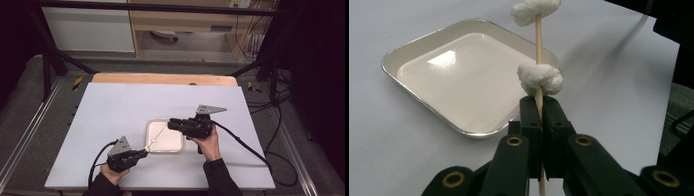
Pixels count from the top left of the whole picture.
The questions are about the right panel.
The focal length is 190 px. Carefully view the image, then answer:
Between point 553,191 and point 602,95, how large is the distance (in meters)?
0.133

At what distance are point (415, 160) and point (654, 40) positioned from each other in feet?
1.347

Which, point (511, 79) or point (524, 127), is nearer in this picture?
point (524, 127)

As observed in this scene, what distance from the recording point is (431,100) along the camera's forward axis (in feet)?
0.595

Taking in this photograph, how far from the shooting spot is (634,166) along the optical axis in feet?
0.557

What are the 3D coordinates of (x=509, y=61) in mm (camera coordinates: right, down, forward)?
(-16, -46, 241)

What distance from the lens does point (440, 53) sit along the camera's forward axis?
0.753 feet

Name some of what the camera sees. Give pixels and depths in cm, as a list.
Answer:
- tray [419,52]: 21.9 cm
- skewer [540,104]: 9.5 cm

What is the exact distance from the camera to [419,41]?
21.6 cm

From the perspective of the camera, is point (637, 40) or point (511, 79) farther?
point (637, 40)

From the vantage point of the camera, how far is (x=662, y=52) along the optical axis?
0.323m

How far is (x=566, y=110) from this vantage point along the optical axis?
8.00 inches

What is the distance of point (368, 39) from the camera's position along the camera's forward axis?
232 mm

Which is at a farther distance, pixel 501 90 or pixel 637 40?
pixel 637 40

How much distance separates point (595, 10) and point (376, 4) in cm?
40.2

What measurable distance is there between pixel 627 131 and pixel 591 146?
0.159m

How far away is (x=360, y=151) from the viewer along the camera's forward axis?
0.462 ft

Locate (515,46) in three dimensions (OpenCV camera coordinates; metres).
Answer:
(-0.008, -0.069, 0.258)
